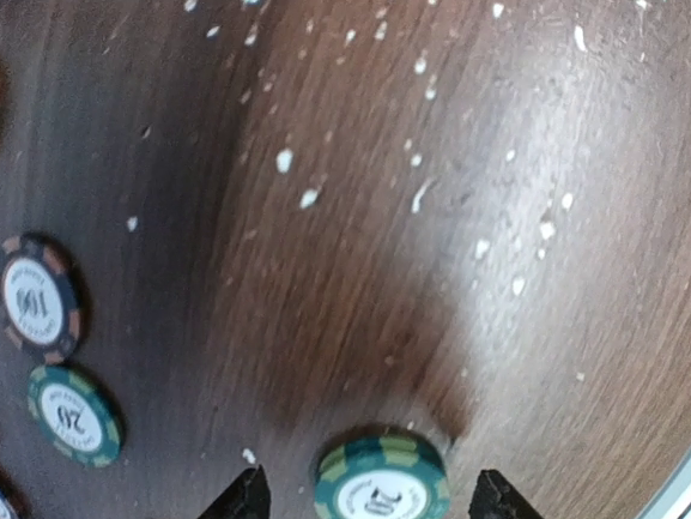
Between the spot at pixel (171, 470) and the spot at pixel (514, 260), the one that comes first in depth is the spot at pixel (514, 260).
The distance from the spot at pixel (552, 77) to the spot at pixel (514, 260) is 45 mm.
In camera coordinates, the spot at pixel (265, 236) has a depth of 91 mm.
